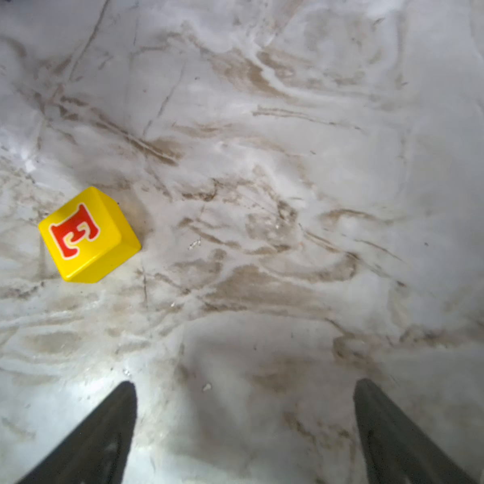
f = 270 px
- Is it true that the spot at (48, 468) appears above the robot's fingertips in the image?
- no
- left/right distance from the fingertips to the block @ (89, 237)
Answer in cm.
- left: 6.6 centimetres
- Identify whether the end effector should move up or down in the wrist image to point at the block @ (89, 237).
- up
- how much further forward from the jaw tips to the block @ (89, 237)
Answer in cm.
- 3.9 centimetres
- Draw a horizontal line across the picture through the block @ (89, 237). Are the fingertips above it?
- no
